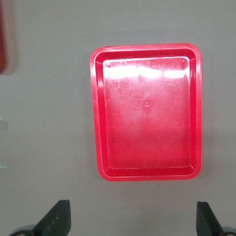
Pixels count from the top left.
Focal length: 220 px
the plain red tray at column 146, row 116 measured width (centimetres) ... 26.4
